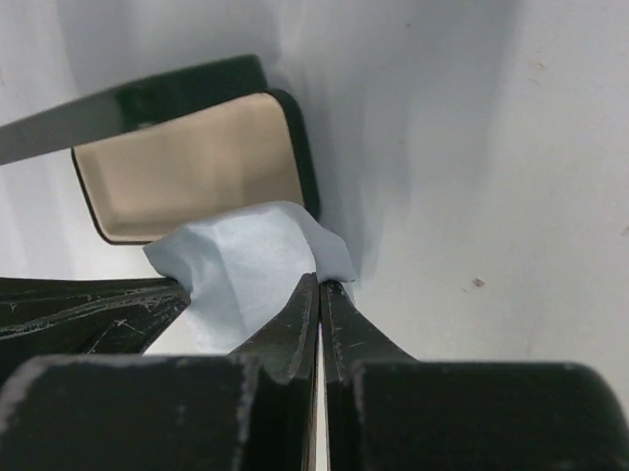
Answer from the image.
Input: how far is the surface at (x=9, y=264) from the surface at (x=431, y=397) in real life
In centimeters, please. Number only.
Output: 47.3
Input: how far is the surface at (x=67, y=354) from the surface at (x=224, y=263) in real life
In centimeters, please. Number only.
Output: 6.5
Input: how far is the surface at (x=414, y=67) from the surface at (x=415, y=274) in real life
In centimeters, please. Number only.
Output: 8.8
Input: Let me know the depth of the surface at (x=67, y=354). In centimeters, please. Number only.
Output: 15.6
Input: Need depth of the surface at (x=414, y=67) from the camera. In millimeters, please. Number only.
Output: 161
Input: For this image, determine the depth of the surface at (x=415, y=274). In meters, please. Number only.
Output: 0.192
